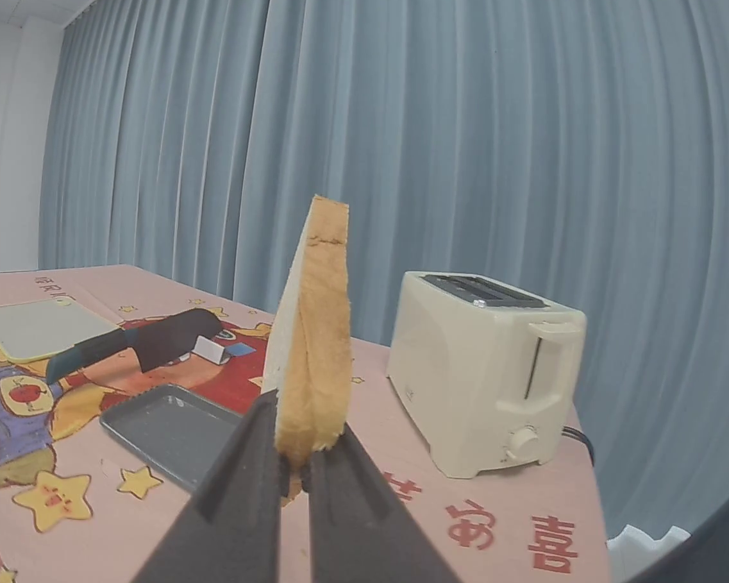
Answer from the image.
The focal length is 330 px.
The extra depth of the spot at pixel 200,82 over the spot at pixel 237,321 is 0.65m.
The extra depth of the spot at pixel 63,116 over the spot at pixel 381,448 is 1.63m.
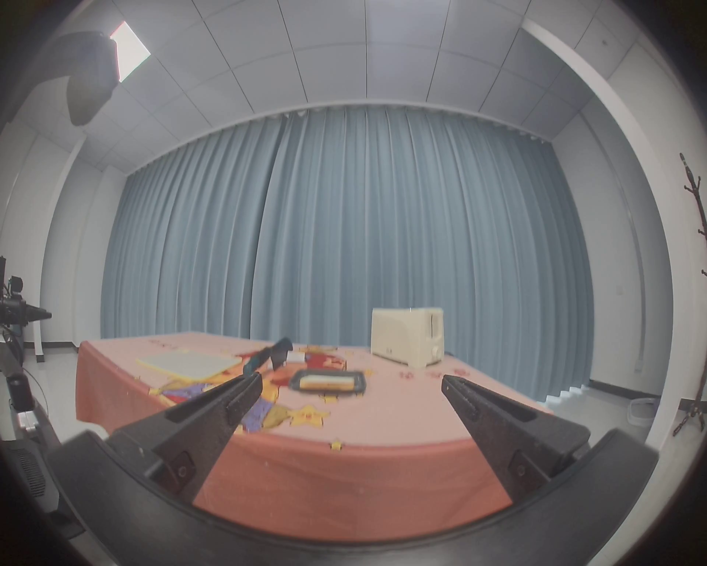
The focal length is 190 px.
The extra depth of the spot at pixel 384,145 over the spot at pixel 401,415 is 1.16m.
The extra depth of the spot at pixel 266,129 over the spot at pixel 431,392 is 1.21m.
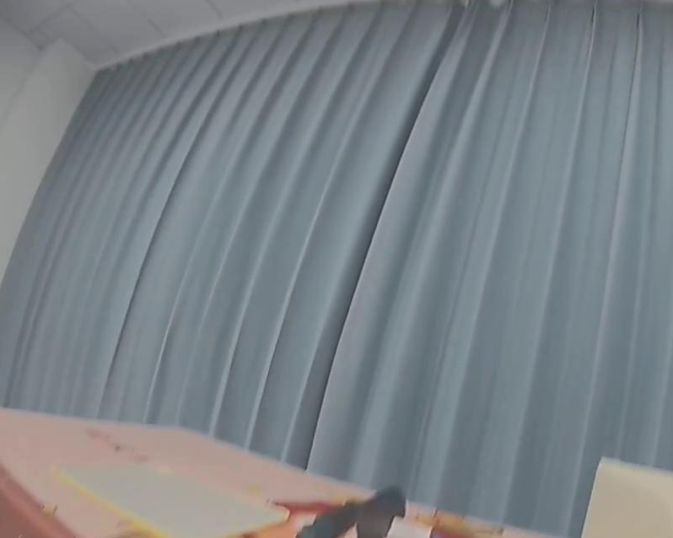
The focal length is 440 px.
The extra depth of the spot at pixel 118,176 over the spot at pixel 471,28 is 0.82m.
The extra depth of the spot at pixel 195,169 over the spot at pixel 591,49 is 0.76m.
